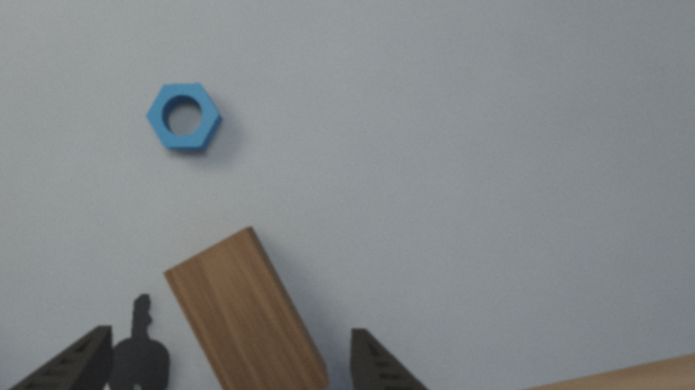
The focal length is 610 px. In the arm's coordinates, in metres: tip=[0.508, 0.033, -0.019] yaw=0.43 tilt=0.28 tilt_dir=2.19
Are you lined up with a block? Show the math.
Block: pixel (248, 327)
Where the gripper would land: (250, 311)
Error right in the image ≈ -0.001 m
Error up in the image ≈ -0.005 m
Image right, in the arm's axes = (cos(yaw), sin(yaw)) = (cos(0.43), sin(0.43)) = (0.909, 0.417)
Image up, in the arm's axes = (-sin(yaw), cos(yaw)) = (-0.417, 0.909)
Move = error right × image right + error up × image up = -0.001 × (0.909, 0.417) + (-0.005) × (-0.417, 0.909) = (0.001, -0.005) m
New position = tip + move = (0.508, 0.033) + (0.001, -0.005) = (0.509, 0.028) m
Distance to move = √(0.001² + (-0.005)²) = 0.005 m
Lined up (within 0.02 m)? 0.005 < 0.02, so yes
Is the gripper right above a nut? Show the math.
Nut: pixel (166, 108)
Where the gripper would land: (250, 311)
Error right in the image ≈ -0.038 m
Error up in the image ≈ 0.079 m
Image right, in the arm's axes = (cos(yaw), sin(yaw)) = (cos(0.43), sin(0.43)) = (0.909, 0.417)
Image up, in the arm's axes = (-sin(yaw), cos(yaw)) = (-0.417, 0.909)
Move = error right × image right + error up × image up = -0.038 × (0.909, 0.417) + 0.079 × (-0.417, 0.909) = (-0.067, 0.056) m
New position = tip + move = (0.508, 0.033) + (-0.067, 0.056) = (0.441, 0.089) m
Distance to move = √((-0.067)² + 0.056²) = 0.087 m
Lined up (within 0.02 m)? 0.087 ≥ 0.02, so no
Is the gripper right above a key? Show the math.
Key: pixel (140, 360)
Where the gripper would land: (250, 311)
Error right in the image ≈ -0.047 m
Error up in the image ≈ -0.024 m
Image right, in the arm's axes = (cos(yaw), sin(yaw)) = (cos(0.43), sin(0.43)) = (0.909, 0.417)
Image up, in the arm's axes = (-sin(yaw), cos(yaw)) = (-0.417, 0.909)
Move = error right × image right + error up × image up = -0.047 × (0.909, 0.417) + (-0.024) × (-0.417, 0.909) = (-0.033, -0.041) m
New position = tip + move = (0.508, 0.033) + (-0.033, -0.041) = (0.475, -0.008) m
Distance to move = √((-0.033)² + (-0.041)²) = 0.053 m
Lined up (within 0.02 m)? 0.053 ≥ 0.02, so no
